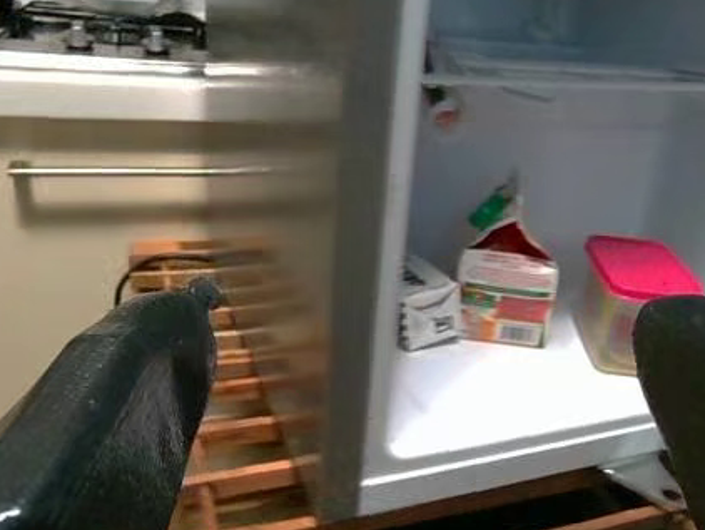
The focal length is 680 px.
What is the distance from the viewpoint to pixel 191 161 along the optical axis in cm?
68.4

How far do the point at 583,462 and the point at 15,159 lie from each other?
0.548 metres

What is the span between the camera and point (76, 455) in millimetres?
62

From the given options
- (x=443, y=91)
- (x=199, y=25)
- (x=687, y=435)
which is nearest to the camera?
(x=687, y=435)

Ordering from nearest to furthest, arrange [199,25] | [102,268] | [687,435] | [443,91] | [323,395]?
1. [687,435]
2. [323,395]
3. [443,91]
4. [102,268]
5. [199,25]

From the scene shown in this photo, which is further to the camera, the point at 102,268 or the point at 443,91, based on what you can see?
the point at 102,268

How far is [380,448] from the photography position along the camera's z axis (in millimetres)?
365

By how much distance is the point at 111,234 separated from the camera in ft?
2.260

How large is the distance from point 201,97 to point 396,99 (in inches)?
16.61

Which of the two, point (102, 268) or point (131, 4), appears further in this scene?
point (131, 4)

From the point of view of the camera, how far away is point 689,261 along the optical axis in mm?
555

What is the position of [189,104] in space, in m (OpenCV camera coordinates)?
(-0.157, -0.154, 0.656)

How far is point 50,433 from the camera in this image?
6.3 cm

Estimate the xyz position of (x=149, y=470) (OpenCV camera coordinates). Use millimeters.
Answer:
(-22, 22, 75)

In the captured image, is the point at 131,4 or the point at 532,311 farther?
the point at 131,4

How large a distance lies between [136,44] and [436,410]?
0.558m

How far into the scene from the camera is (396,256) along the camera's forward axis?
314 mm

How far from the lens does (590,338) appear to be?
471 millimetres

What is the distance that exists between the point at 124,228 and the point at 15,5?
17.01 inches

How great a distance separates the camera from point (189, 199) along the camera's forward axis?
698mm

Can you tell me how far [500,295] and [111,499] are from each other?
41.8 cm

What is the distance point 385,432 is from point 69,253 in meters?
0.451

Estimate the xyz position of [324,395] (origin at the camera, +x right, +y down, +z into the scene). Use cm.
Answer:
(-1.4, 6.4, 33.9)
